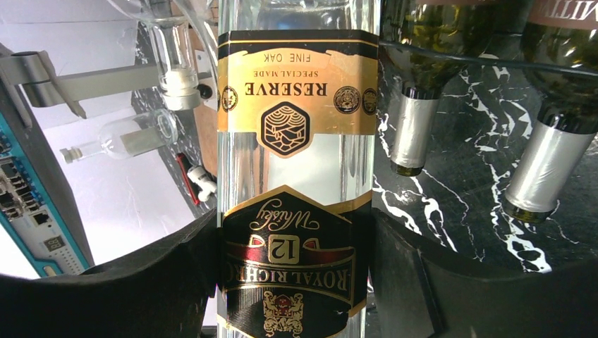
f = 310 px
Prompt: Should someone behind the camera, looking the same way, grab the wine bottle at (559,39) with their left or right hand to avoid reaching across their body?
Response: Right

Prompt: Putting the whisky bottle at (297,46) and the wine bottle at (559,39) in a lunchbox without changing their sideways order in the image, on which side does the whisky bottle at (297,46) end up: right or left?
Response: Left

